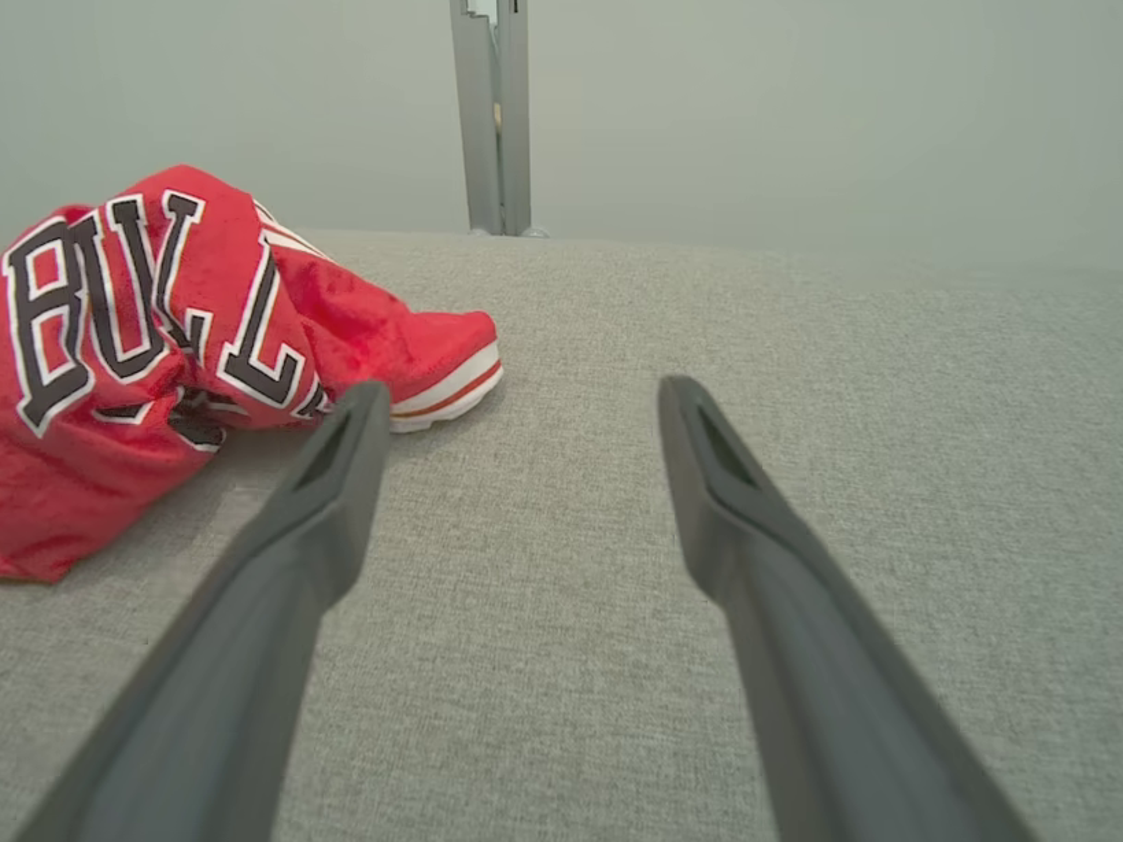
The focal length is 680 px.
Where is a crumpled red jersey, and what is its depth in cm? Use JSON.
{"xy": [34, 487], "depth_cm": 20.8}
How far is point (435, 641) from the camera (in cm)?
20.5
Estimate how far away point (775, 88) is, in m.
0.657
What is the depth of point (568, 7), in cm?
65.9
